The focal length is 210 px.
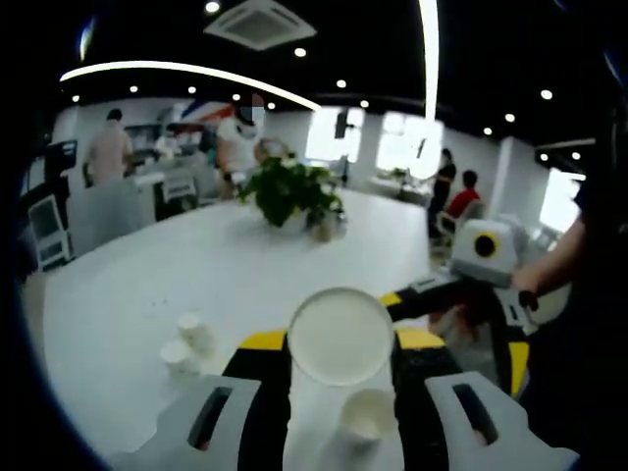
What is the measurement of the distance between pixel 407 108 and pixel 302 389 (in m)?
5.50

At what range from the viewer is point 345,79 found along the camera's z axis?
3.50 meters

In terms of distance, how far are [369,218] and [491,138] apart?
4833 mm

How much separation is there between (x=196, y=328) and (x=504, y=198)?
4.98 m

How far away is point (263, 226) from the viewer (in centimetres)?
89.7

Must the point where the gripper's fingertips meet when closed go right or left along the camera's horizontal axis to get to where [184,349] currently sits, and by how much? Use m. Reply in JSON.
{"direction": "left", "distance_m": 0.220}

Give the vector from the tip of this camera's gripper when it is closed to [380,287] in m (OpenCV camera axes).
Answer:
(0.135, 0.084, 0.468)

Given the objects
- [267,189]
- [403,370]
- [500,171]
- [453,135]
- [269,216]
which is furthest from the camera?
[453,135]

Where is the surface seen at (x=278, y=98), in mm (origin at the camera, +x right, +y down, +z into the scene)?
(-1563, -3924, 4630)

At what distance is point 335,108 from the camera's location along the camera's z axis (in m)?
4.62

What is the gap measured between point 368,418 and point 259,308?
348 millimetres

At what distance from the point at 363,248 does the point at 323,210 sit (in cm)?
21.8

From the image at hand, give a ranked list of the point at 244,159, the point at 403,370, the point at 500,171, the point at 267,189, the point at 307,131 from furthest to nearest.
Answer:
the point at 307,131, the point at 500,171, the point at 244,159, the point at 267,189, the point at 403,370

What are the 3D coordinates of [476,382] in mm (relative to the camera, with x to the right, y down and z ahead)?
(50, 50, 48)

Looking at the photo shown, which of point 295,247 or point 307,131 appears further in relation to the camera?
point 307,131

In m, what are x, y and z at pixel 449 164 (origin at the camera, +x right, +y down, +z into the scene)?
(1.827, -1.218, 2.802)

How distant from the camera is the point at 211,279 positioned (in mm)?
502

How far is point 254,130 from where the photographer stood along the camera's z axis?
4.333 ft

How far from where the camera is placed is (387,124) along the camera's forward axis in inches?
175.51

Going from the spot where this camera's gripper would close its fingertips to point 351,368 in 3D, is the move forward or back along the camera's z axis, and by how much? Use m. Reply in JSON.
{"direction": "back", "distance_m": 0.041}

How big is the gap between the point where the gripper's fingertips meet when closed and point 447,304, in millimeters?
151

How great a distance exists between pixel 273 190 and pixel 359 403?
666 mm

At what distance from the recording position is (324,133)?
16.197 feet

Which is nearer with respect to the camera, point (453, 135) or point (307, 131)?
point (453, 135)

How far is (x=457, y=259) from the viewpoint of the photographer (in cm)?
20.1

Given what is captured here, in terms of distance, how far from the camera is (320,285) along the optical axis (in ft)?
1.85

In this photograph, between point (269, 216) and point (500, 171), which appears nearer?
point (269, 216)
